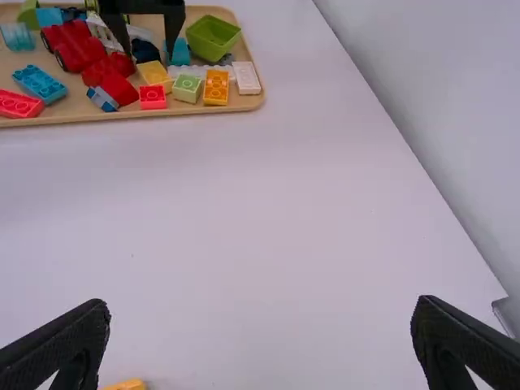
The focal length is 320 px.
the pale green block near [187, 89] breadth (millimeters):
37
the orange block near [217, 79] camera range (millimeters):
450
